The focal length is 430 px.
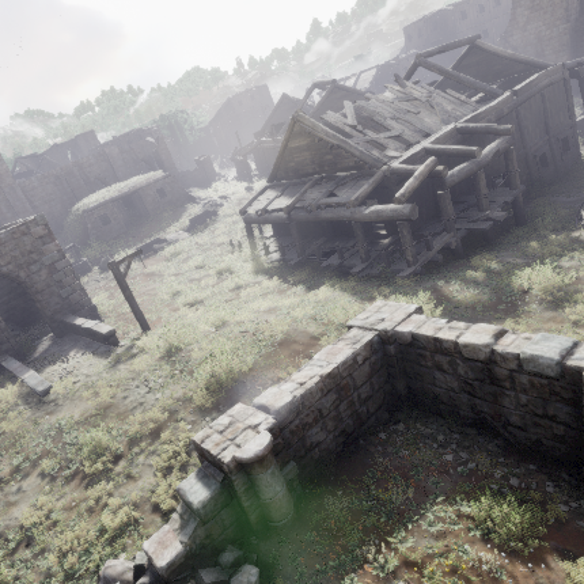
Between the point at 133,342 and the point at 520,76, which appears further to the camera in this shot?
the point at 520,76

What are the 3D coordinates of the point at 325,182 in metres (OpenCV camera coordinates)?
(1.51, -5.26, 21.75)

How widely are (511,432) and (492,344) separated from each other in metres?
2.04

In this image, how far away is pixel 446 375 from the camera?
966cm

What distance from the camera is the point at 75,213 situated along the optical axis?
3305cm

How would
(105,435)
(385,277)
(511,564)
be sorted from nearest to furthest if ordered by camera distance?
(511,564)
(105,435)
(385,277)

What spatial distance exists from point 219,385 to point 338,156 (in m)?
12.7

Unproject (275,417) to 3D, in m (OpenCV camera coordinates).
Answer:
(-0.36, 2.49, 8.42)

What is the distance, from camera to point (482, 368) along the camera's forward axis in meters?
8.87

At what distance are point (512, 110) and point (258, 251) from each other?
14.8 meters

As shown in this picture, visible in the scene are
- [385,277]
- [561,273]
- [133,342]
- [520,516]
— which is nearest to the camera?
[520,516]

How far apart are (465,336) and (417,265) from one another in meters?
8.40

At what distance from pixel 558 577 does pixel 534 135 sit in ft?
77.3

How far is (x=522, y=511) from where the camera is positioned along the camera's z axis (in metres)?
7.80

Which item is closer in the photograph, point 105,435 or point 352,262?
point 105,435

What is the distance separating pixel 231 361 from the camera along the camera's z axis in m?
13.0

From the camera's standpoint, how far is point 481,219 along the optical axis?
1809cm

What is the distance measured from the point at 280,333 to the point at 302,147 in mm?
11585

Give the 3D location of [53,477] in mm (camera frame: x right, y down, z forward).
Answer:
(-6333, 4917, 10717)

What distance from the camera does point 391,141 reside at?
817 inches

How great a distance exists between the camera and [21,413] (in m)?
13.0

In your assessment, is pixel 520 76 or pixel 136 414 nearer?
pixel 136 414

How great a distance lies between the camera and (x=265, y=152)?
43.8m
